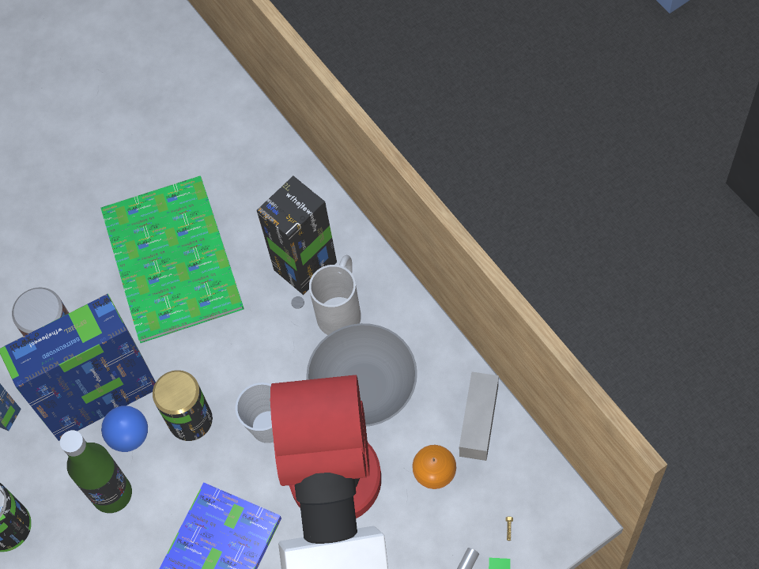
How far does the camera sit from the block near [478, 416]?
Roughly 2.06 m from the viewpoint.
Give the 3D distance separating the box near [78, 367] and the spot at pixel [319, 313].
Roughly 0.36 m.
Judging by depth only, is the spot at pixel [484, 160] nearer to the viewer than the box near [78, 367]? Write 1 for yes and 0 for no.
0
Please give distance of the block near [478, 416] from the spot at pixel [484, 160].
About 1.14 m.
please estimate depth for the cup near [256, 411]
2.12 m or so.
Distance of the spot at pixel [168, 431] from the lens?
About 2.13 m from the camera.
